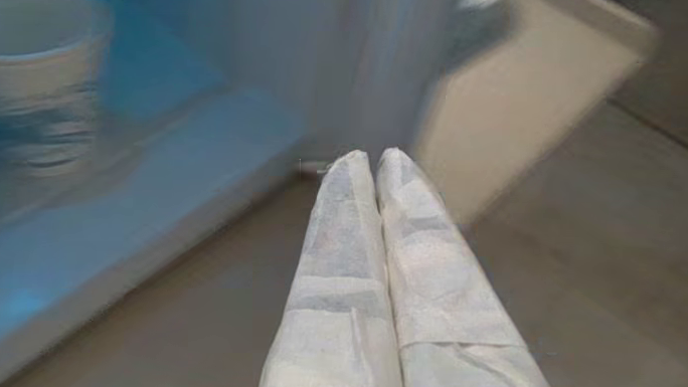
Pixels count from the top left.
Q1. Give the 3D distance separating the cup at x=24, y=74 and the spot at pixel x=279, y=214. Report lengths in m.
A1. around 0.213 m

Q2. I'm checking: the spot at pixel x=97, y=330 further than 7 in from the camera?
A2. yes

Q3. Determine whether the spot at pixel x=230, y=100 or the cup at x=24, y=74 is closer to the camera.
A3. the cup at x=24, y=74

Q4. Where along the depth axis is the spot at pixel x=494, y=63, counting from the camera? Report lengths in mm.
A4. around 695 mm

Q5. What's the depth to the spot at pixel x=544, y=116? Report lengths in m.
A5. around 0.648 m

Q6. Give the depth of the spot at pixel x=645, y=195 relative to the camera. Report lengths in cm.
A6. around 195.4 cm

